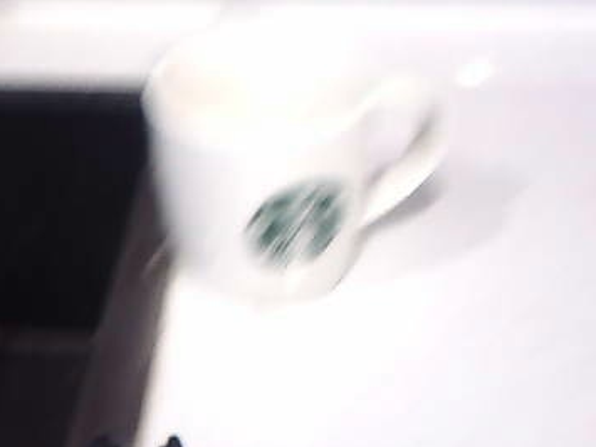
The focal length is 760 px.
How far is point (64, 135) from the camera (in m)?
0.455
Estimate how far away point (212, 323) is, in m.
0.308
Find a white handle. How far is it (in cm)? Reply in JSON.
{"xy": [398, 94], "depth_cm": 31.1}
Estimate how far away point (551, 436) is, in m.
0.262
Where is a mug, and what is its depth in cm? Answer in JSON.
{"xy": [271, 189], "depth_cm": 26.9}
